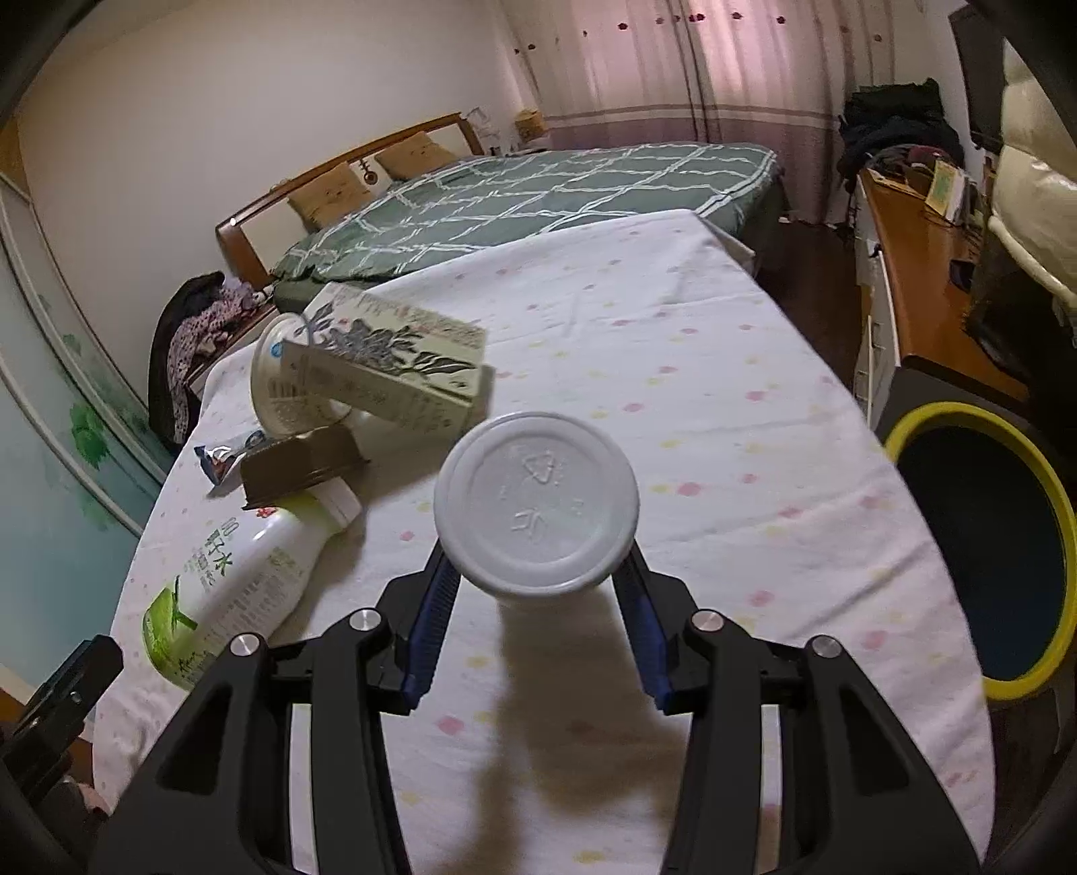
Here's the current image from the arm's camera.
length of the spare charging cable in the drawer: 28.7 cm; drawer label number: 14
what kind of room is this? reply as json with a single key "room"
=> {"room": "bedroom"}
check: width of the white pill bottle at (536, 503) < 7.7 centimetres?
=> yes
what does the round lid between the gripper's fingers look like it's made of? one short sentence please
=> It looks like it's made of white plastic.
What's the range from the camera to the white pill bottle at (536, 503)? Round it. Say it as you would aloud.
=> ten centimetres
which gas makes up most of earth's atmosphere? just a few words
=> nitrogen, about 78 percent
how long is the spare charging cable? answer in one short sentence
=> The spare charging cable is 28.7 cm long.
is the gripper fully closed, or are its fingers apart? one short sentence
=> The gripper's fingers are apart, partly open around a round white-lidded object.
